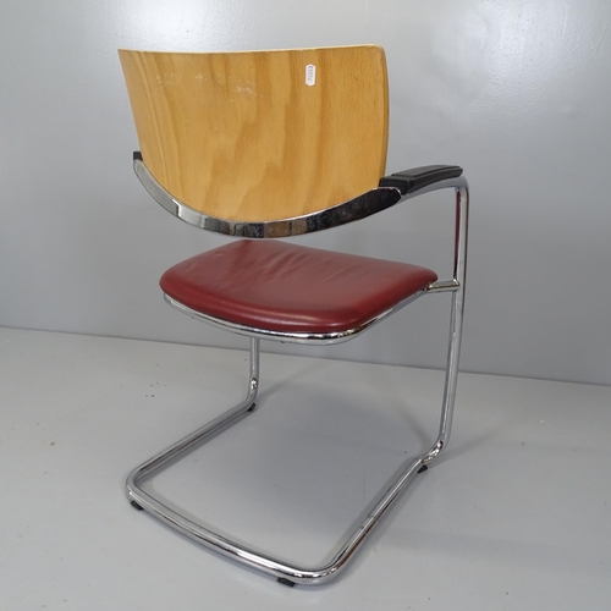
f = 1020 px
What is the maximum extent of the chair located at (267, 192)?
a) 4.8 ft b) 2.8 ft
b)
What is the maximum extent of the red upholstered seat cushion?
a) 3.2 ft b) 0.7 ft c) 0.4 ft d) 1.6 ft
d)
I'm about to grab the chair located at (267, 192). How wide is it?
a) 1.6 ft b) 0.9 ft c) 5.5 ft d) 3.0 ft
a)
